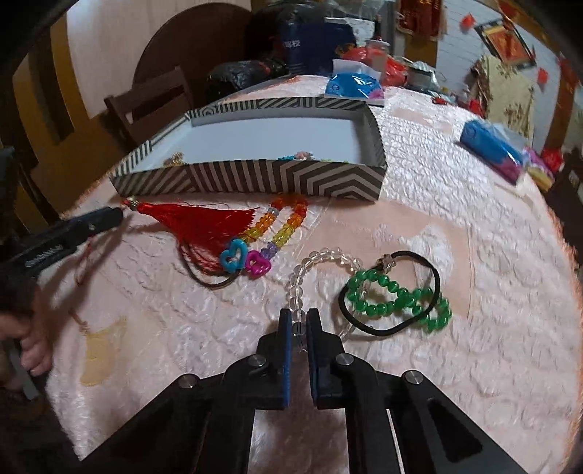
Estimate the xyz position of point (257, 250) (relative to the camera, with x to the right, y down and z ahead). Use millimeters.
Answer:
(-25, -6, 161)

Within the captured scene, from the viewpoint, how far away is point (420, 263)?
5.70 inches

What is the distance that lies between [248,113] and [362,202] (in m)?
0.29

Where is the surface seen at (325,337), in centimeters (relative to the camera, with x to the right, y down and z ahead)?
(1.4, 3.4, 9.1)

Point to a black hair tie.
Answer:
(433, 269)

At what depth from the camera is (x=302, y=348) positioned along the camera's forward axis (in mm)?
119

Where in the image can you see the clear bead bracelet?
[302, 269]

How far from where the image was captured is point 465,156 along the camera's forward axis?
0.25 metres

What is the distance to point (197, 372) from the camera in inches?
4.41

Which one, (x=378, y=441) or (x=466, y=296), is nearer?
(x=378, y=441)

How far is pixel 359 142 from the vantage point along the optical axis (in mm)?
256

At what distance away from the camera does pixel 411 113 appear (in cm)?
36.3

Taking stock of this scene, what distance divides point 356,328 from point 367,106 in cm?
30.8

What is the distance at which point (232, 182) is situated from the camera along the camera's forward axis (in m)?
0.19

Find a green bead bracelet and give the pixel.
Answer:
(400, 297)

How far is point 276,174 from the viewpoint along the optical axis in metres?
0.18

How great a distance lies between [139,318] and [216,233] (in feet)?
0.29

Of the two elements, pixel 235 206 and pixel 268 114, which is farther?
pixel 268 114

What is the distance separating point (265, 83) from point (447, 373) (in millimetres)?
921

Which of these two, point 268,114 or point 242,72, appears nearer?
point 268,114

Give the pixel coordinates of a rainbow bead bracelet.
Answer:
[287,222]
